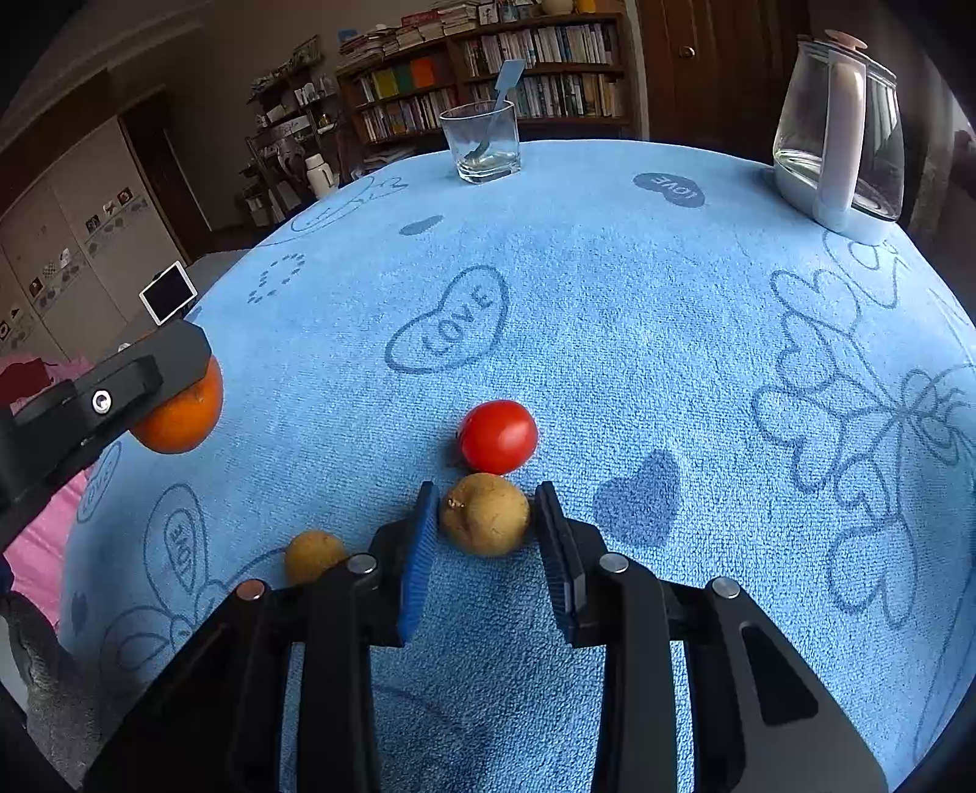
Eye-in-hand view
Toward which side of the frame must the spoon at <482, 150> be moved to get to the smaller brown fruit at <313, 554>? Say left or right.
Left.
which way does the smaller brown fruit at <313, 554> need to move to get to the red tomato at <499, 437>? left or right?
Right.
Which horizontal direction does the brown round fruit at <485, 514> take toward the smaller brown fruit at <313, 554> in this image, right or left?
Left.
